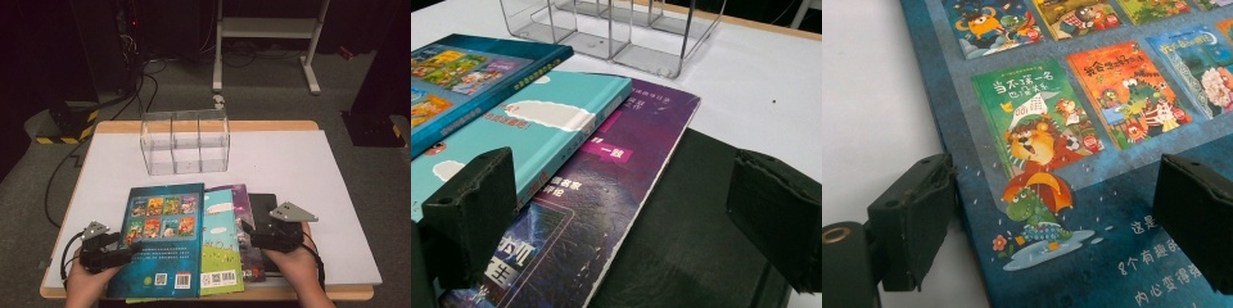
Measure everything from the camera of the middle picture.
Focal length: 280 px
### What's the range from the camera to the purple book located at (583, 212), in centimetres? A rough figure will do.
It's 13 centimetres away.

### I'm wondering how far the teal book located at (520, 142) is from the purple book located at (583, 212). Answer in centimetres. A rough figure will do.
Straight line: 5 centimetres.

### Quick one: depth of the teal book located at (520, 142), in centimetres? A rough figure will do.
It's 15 centimetres away.

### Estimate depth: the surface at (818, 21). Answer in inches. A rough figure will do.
I'd say 64 inches.

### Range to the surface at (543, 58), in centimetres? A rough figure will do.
The depth is 23 centimetres.

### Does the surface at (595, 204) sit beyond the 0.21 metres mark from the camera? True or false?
False

